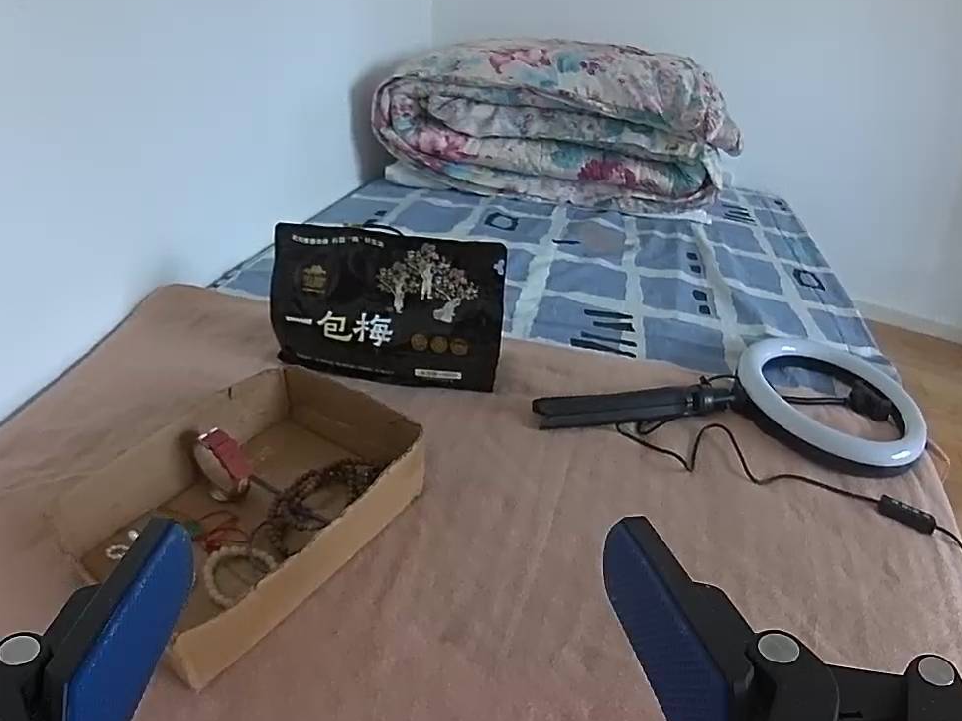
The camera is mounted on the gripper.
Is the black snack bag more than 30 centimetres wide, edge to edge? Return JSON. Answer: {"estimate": false}
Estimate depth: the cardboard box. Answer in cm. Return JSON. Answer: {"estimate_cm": 55.9}
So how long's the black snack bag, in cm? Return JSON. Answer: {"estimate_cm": 23.4}
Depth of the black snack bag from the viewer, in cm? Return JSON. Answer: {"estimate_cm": 60.1}
